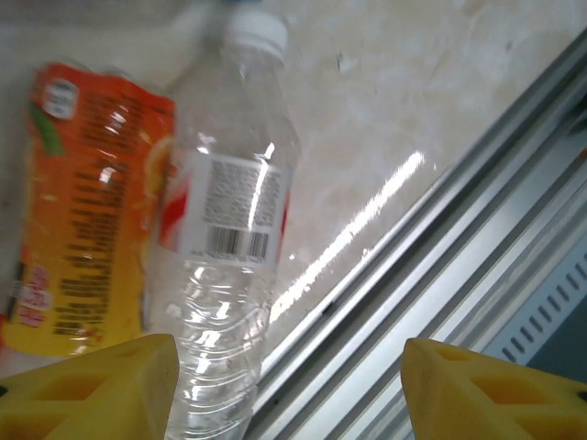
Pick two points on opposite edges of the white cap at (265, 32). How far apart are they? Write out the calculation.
Real span: about 3.0 cm
Edges: (229, 21), (287, 39)
Apparent span = sqrt((287 - 229)^2 + (39 - 21)^2) = 61 px
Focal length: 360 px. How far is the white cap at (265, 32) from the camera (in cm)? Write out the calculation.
Distance from the camera = focal length * real span / apparent span = 360 * 3.0 / 61 = 17.7 cm
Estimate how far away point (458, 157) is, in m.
0.253
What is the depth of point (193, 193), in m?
0.159
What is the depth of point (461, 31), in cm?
24.2
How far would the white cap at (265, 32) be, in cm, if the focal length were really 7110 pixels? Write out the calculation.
Distance from the camera = focal length * real span / apparent span = 7110 * 3.0 / 61 = 349.7 cm
